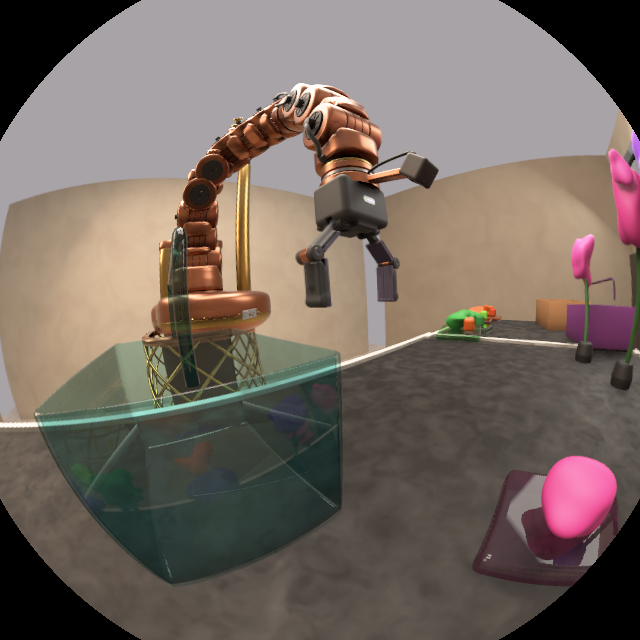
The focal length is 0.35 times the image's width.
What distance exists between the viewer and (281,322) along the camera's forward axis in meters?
2.619

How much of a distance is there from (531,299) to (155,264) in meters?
3.799

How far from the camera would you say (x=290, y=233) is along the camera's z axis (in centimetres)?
262.9

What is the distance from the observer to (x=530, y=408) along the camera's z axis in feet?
0.853

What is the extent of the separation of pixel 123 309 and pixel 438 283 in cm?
346.5

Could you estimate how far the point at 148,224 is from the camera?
1.602m

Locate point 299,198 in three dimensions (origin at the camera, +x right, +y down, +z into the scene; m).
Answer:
(-0.277, -1.644, 2.673)

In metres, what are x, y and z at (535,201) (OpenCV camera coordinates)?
(2.226, -1.224, 1.252)

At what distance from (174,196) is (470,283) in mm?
3385

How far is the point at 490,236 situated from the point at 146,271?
358.0 cm

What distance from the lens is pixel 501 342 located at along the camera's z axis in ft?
2.391

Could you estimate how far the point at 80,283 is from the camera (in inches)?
46.99

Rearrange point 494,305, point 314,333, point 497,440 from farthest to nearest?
1. point 314,333
2. point 494,305
3. point 497,440

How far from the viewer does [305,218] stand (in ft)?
9.027

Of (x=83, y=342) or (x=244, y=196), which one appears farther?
(x=83, y=342)

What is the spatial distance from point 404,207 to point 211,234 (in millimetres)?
2857

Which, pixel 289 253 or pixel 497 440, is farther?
pixel 289 253

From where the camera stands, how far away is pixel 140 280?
162.1 cm

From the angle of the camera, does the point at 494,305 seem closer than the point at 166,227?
No

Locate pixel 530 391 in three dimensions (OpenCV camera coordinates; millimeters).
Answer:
(470, 160, 314)

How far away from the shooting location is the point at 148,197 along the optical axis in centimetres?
154.7

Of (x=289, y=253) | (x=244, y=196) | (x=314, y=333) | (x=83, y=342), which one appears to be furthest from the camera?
(x=314, y=333)

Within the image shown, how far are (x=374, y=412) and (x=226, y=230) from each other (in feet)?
7.812
